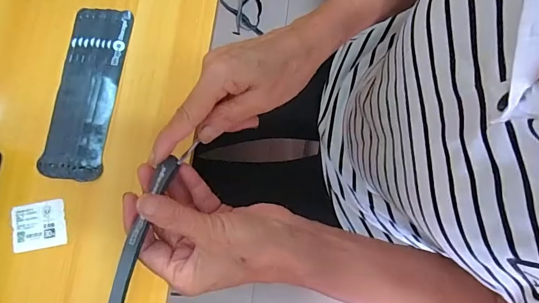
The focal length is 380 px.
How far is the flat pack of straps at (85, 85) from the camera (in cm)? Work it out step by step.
Endpoints: (104, 9), (68, 180)
Physical span ≈ 20.0 cm
Span in pixels = √((104 - 68)² + (180 - 9)²) = 175 px
Depth = focal length · physical span / span in pixels = 380 · 20.0 / 175 = 43.4 cm
